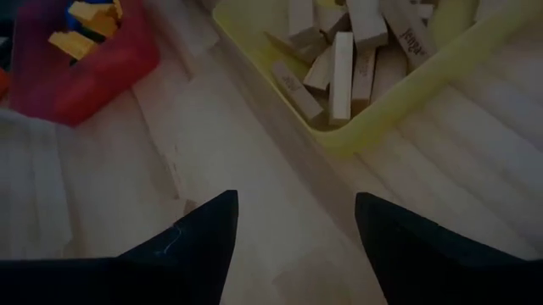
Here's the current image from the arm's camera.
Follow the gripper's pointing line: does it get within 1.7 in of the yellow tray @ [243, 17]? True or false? false
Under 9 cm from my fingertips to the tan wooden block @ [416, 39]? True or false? false
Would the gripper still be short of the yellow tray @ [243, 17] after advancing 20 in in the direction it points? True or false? false
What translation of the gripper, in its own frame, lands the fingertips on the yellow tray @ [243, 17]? left: 1.6 in / up: 3.5 in / forward: 8.5 in
